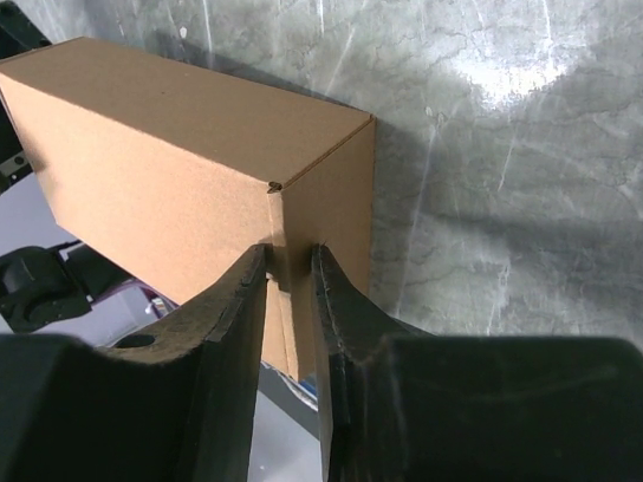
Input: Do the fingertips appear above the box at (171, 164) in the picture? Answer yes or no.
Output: No.
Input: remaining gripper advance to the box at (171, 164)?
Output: 0.025 m.
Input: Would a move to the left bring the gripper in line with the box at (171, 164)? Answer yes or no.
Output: Yes.
